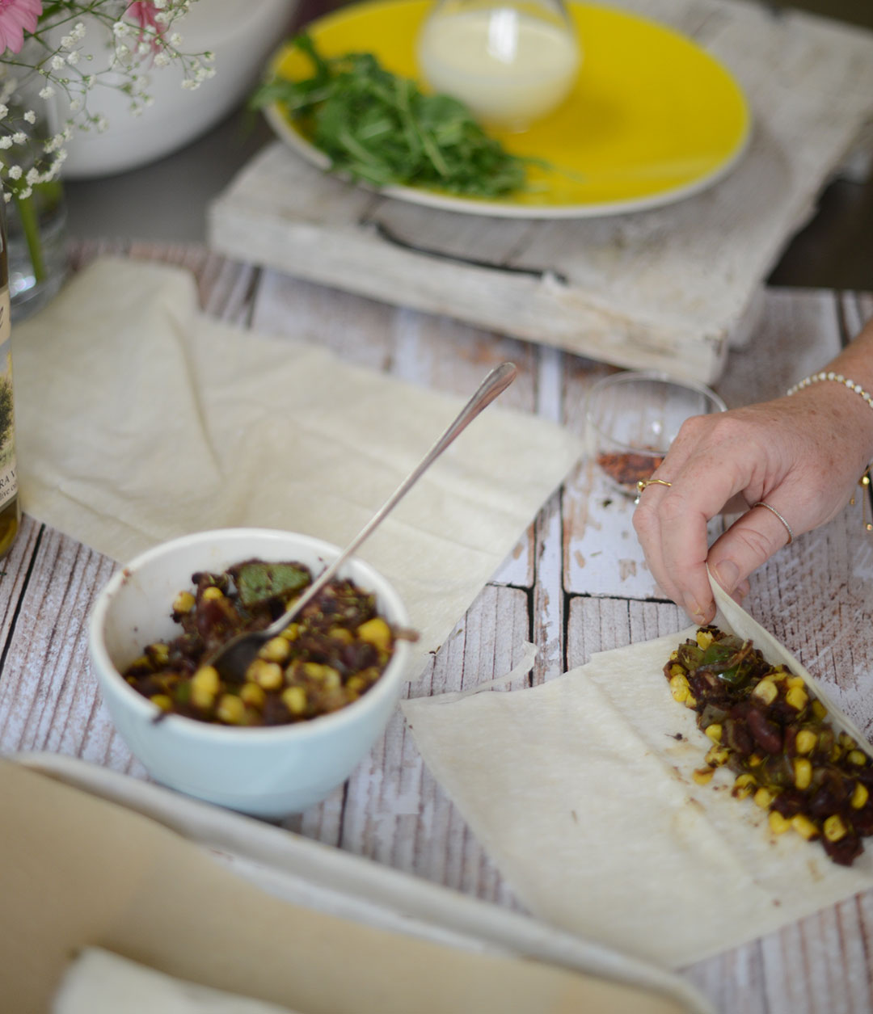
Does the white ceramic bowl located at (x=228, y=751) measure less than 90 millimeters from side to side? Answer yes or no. No
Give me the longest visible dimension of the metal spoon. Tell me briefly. The longest visible dimension of the metal spoon is 190 millimeters.
